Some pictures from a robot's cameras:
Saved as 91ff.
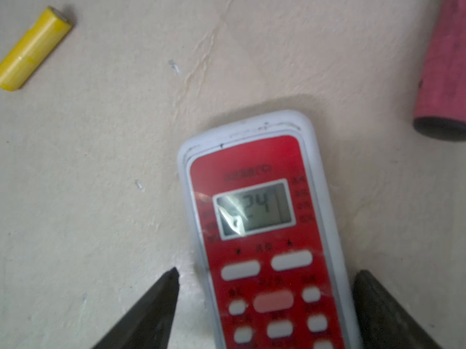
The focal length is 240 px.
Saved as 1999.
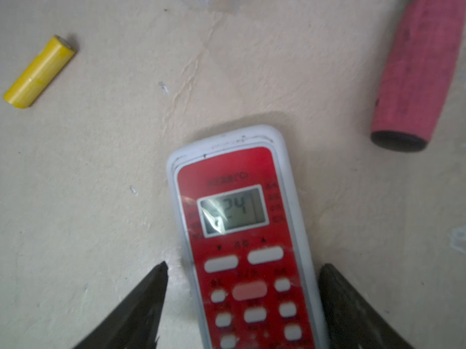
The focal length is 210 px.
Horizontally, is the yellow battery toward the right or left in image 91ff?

left

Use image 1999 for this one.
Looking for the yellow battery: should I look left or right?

left

